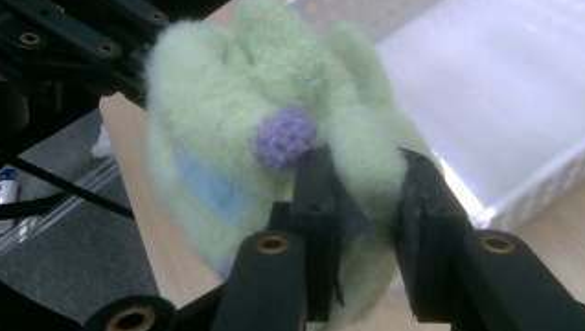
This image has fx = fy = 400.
Query: In this picture, how far from the camera is pixel (113, 177)? Roughly is fine.
Result: 1333 millimetres
Query: Can you tell if pixel (22, 52) is more than 58 millimetres away from the camera?
Result: yes
Query: Could you work out the distance between the small purple knob @ (284, 135) and pixel (113, 177)? Roughly is fine.
Result: 1371 millimetres
Query: The small purple knob @ (284, 135) — depth? Roughly is fine.
Result: 88 millimetres
Query: When you look at this photo, can you tell me which of the two, pixel (96, 149) or pixel (265, 85), is positioned farther away from the camera that took it?
Result: pixel (96, 149)
Query: Does pixel (221, 206) fall at a range of less than 50 millimetres from the camera?
Result: no
